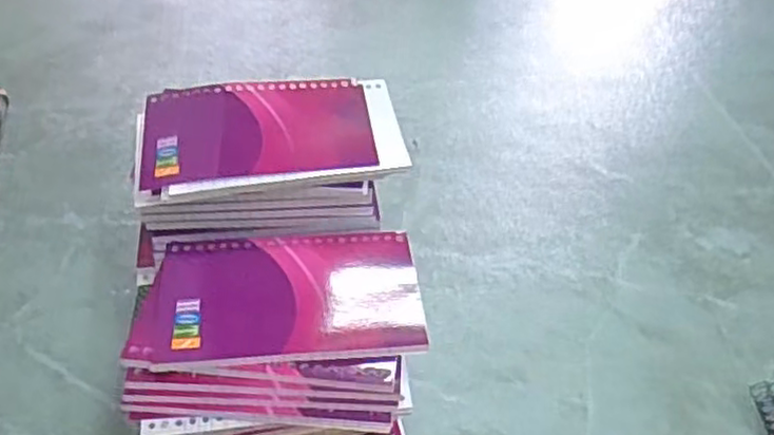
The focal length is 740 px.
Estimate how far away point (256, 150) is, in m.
0.43
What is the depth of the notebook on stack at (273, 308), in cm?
38.1
